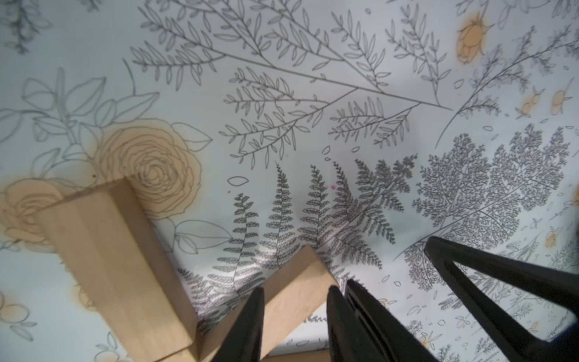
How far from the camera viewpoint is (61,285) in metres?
0.089

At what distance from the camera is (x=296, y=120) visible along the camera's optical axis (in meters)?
0.097

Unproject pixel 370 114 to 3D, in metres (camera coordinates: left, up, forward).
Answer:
(-0.042, 0.032, 0.106)

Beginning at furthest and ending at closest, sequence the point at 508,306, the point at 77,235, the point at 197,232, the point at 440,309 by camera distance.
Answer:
the point at 508,306
the point at 440,309
the point at 197,232
the point at 77,235

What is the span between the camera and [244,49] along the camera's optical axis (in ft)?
0.278

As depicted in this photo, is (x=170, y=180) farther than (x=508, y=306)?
No

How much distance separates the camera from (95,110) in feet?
0.255

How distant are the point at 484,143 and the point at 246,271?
16.5 cm

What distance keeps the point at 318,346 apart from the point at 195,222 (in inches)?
4.47

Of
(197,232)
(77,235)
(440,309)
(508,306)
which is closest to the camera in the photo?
(77,235)

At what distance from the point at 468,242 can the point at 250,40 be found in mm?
190

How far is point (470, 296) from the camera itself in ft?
0.362

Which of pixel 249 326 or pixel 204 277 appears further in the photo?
pixel 204 277

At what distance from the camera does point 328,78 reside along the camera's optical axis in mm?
96

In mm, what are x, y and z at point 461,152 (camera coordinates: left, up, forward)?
(-108, 17, 127)

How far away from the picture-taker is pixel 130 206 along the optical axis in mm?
82

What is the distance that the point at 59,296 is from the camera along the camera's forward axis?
90 mm

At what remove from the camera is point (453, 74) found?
112 mm

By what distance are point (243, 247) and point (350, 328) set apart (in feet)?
0.197

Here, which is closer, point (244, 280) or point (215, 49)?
point (215, 49)

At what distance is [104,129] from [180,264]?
0.063m

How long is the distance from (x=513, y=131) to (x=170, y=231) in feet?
0.705

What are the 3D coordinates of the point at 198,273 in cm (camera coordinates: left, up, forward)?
(4.5, -4.3, 10.2)
